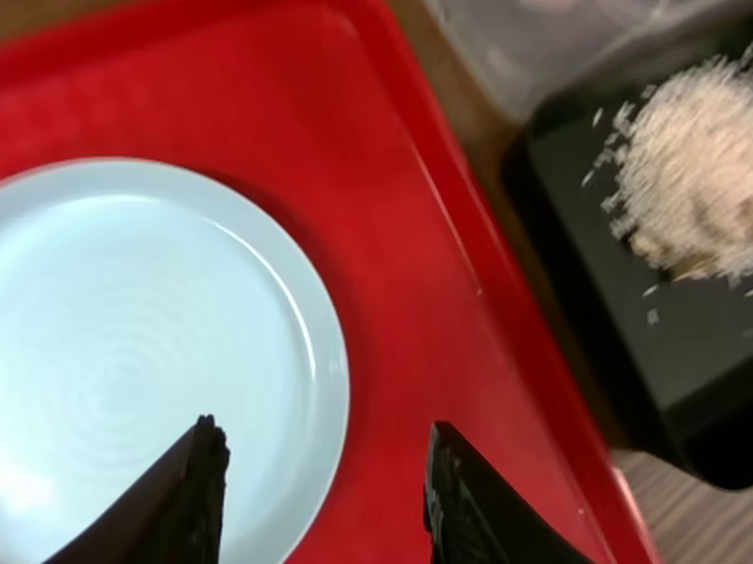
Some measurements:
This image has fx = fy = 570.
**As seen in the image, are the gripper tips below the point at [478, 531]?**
No.

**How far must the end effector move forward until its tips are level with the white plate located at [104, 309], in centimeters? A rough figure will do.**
Approx. 13 centimeters.

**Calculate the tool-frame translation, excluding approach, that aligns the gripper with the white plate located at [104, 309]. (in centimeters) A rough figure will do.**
In the gripper's own frame, pointing the fingers straight at the white plate located at [104, 309] calls for a shift of 9 centimeters left and 5 centimeters down.

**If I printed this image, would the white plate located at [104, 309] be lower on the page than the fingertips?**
No.

